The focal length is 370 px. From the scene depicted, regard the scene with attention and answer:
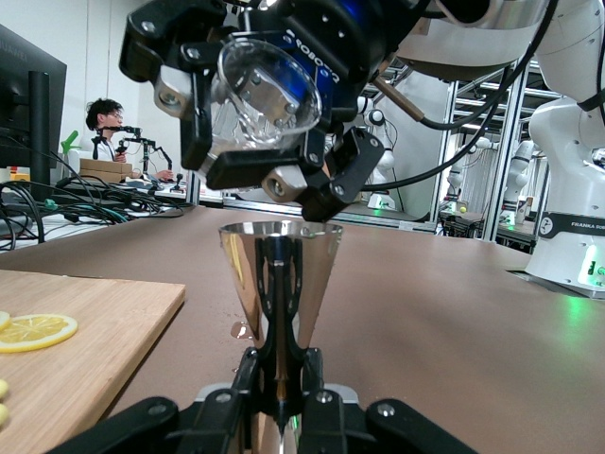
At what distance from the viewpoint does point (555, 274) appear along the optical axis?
2.452 ft

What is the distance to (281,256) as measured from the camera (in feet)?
0.392

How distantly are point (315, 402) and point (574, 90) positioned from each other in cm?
67.8

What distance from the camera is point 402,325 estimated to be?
432mm

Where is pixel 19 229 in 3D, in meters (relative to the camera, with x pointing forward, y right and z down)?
(0.625, -0.493, -0.003)

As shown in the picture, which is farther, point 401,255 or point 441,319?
point 401,255

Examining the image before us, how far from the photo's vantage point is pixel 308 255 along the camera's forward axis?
0.403 feet

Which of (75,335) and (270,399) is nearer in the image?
(270,399)

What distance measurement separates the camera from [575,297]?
68.9 cm

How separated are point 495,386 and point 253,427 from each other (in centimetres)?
26.3

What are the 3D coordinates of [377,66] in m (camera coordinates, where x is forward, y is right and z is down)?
(0.236, 0.047, -0.107)

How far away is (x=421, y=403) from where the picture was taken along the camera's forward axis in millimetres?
276

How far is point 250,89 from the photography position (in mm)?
182

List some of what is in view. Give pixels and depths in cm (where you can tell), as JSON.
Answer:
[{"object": "shiny metal cone-shaped cup", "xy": [280, 270], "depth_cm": 12.0}, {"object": "glass", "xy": [269, 90]}]

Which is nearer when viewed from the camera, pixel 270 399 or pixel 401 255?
pixel 270 399

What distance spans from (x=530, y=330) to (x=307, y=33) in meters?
0.457

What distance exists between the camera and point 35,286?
0.364 meters

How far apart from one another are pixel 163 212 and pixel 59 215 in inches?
13.20
